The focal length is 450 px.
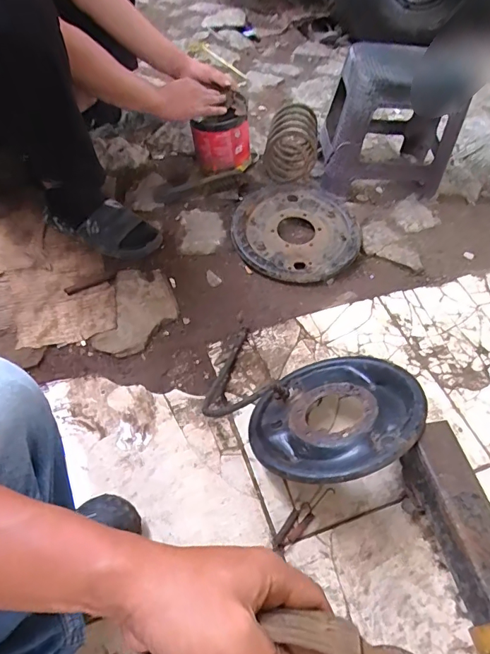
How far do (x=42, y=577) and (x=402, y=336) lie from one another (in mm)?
829

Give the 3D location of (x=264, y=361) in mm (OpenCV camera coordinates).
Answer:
(38, 67, 883)

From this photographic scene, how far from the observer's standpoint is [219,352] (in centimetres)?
89.5

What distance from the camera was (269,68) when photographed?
156.7 centimetres

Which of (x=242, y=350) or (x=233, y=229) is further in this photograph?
(x=233, y=229)

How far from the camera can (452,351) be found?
3.007ft

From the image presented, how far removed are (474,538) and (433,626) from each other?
0.181 meters

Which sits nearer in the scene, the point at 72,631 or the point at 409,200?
the point at 72,631

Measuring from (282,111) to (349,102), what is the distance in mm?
299

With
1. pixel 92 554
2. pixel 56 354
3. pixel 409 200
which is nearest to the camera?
pixel 92 554

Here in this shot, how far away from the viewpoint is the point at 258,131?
1.404 m

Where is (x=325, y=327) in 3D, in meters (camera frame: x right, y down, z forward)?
(0.167, 0.001, 0.939)

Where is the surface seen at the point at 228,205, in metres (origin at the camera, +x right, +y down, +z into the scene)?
(-0.042, -0.311, 1.153)

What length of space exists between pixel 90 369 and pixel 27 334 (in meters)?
0.142

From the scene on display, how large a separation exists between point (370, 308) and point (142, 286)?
0.487 m

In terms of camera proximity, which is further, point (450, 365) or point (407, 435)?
point (450, 365)

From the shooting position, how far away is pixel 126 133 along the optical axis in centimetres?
134.2

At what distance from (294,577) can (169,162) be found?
1.163 m

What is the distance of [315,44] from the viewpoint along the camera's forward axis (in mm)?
1736

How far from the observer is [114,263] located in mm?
975

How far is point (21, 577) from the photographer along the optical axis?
0.234 metres

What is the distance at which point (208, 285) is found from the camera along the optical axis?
1.010 meters

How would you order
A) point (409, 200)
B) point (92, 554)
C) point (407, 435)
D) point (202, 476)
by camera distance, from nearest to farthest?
point (92, 554) → point (407, 435) → point (202, 476) → point (409, 200)
